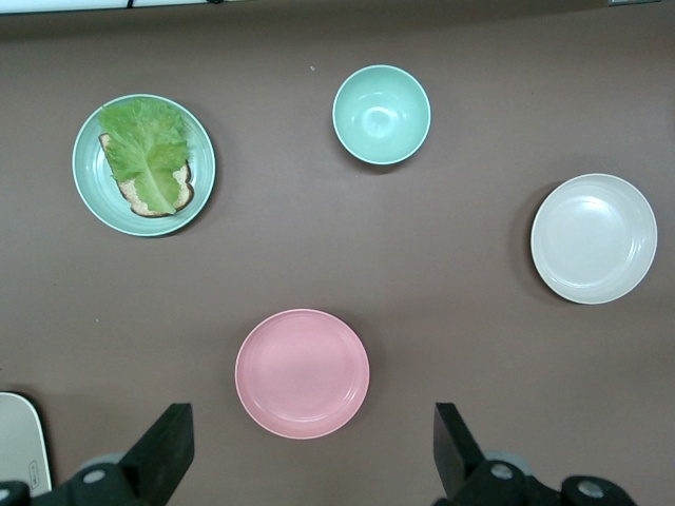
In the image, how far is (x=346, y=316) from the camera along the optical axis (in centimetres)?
62.5

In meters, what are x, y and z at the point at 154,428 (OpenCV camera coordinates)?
(-0.059, 0.055, 0.129)

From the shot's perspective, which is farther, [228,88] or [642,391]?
[642,391]

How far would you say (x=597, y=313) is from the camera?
63.7 centimetres

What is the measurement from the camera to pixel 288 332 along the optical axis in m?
0.619

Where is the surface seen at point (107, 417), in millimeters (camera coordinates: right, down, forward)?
(-358, 246, 620)

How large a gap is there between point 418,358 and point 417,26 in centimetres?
49.9

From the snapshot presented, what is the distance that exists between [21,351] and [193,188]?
1.180ft

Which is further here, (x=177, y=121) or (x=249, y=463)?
(x=249, y=463)

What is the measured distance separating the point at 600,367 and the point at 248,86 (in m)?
0.694

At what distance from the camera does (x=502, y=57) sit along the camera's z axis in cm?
60.7

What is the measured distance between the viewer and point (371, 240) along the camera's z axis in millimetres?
618

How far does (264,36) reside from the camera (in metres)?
0.593

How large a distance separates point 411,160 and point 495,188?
0.440ft

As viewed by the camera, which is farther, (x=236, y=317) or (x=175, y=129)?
(x=236, y=317)

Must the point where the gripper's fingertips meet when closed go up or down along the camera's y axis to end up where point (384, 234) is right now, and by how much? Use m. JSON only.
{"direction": "up", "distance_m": 0.097}

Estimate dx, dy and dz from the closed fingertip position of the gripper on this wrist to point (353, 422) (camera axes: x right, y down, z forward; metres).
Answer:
(0.031, 0.194, 0.471)

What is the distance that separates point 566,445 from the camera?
64.8 centimetres

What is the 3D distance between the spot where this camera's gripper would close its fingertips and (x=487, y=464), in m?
0.075

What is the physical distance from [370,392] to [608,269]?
1.350ft

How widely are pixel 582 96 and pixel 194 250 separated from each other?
63.1 centimetres

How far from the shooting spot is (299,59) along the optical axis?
59.7 cm

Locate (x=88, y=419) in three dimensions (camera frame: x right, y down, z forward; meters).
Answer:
(-0.386, 0.247, 0.619)

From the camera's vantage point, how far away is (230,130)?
60.0cm

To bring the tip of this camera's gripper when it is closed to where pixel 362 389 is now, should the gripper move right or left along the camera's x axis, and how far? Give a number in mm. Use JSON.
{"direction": "right", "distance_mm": 42}
